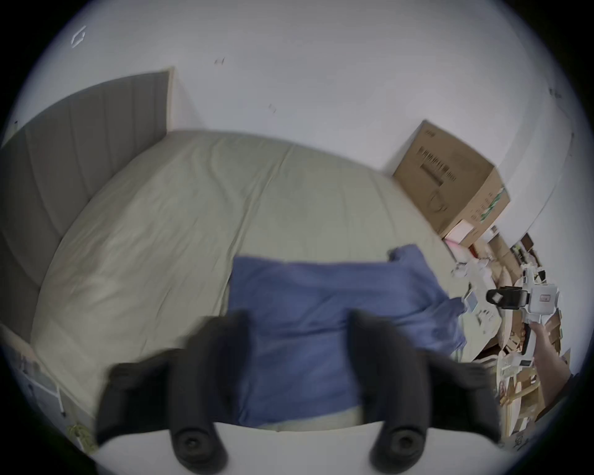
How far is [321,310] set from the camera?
313 mm

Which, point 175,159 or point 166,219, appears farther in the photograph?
point 175,159

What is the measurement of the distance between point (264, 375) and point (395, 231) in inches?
24.48

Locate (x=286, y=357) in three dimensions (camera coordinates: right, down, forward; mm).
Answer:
(-16, 189, 239)

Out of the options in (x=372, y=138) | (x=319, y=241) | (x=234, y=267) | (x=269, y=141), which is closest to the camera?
(x=234, y=267)

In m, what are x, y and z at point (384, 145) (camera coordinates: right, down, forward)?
(0.570, -0.612, 0.960)

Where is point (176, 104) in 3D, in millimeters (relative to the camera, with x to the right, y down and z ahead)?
(-661, -739, 624)

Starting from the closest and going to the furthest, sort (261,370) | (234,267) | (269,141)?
1. (261,370)
2. (234,267)
3. (269,141)

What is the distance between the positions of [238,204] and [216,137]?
568mm

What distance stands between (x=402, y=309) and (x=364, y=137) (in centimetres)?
98.4

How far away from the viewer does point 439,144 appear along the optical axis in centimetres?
71.6

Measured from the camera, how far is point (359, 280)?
0.383 m

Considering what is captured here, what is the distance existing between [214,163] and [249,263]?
43.6 centimetres

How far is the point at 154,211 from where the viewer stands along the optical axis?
345 mm

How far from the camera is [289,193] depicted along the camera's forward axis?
54.3cm

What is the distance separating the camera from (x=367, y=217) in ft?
1.941

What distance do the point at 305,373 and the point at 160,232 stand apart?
404 mm

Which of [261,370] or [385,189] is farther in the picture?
[385,189]

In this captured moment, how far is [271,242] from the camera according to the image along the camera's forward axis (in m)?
0.392

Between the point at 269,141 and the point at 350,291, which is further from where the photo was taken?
the point at 269,141

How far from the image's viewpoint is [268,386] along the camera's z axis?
199mm

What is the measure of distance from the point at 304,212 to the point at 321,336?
0.331m

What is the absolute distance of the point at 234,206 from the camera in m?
0.434
